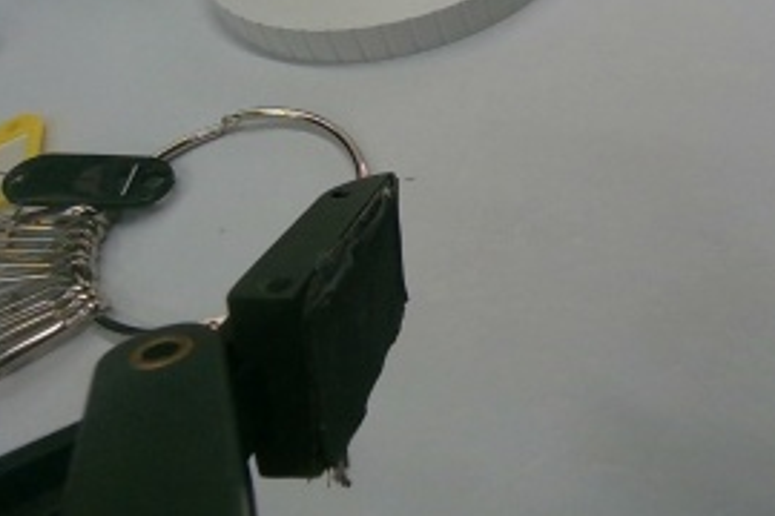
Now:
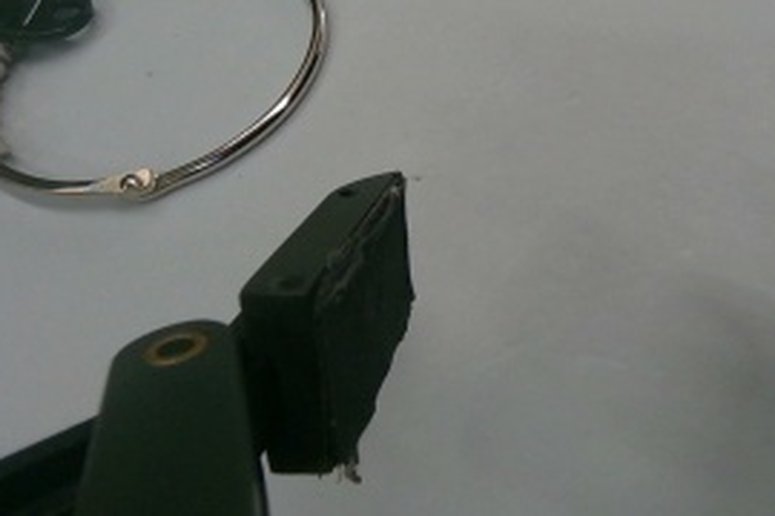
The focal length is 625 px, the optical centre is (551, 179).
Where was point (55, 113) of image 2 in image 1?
[145, 268]
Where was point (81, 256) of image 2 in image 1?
hidden
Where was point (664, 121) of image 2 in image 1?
[654, 250]
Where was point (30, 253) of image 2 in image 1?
hidden
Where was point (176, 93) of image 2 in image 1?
[244, 246]
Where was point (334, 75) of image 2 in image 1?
hidden
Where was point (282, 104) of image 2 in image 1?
hidden
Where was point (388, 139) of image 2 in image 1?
[423, 277]
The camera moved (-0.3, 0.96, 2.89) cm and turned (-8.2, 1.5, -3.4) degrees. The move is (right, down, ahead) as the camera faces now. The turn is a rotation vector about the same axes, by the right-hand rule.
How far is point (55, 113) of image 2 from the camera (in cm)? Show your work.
In image 1: (145, 268)
Lens distortion: small
With the camera's turn undone = (145, 268) rotated by (8.2, -1.5, 3.4) degrees = (122, 154)
Parallax in x = 122 − 55 = 67 px
Pixels from centre = 122 − 551 = -429 px
Depth = (focal length × move right − pixels from centre × move ahead) ÷ parallax = (625 × (-0.3) − (-429) × 2.89) ÷ 67 = (-187.5 − (-1239.81)) ÷ 67 = 1052.31 ÷ 67 = 15.7 cm
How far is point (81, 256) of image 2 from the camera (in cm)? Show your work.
In image 1: hidden, so can't triangulate
Estimated depth ≈ 13.5 cm
